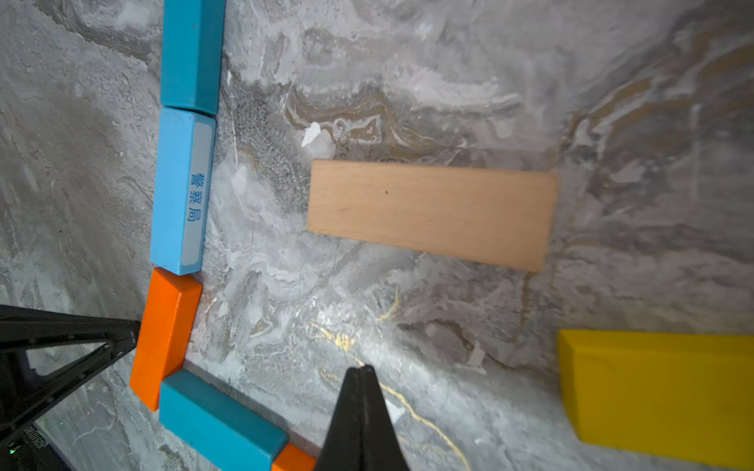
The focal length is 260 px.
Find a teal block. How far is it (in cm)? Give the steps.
Pixel: (192, 18)
Opposite edges: (161, 54), (220, 57)
Size in pixels = √((220 - 161)² + (57 - 54)²) = 59 px
True size ≈ 3.2 cm
Distance from the camera = focal length × true size / size in pixels = 260 × 3.2 / 59 = 14.1 cm
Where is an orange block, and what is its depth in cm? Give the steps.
Pixel: (174, 295)
Opposite edges: (139, 335), (186, 347)
Size in pixels = √((186 - 139)² + (347 - 335)²) = 49 px
True size ≈ 3.1 cm
Distance from the camera = focal length × true size / size in pixels = 260 × 3.1 / 49 = 16.4 cm
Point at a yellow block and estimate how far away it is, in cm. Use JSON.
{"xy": [658, 393], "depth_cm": 7.7}
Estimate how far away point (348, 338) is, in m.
0.130
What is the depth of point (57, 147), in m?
0.226
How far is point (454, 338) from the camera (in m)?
0.111
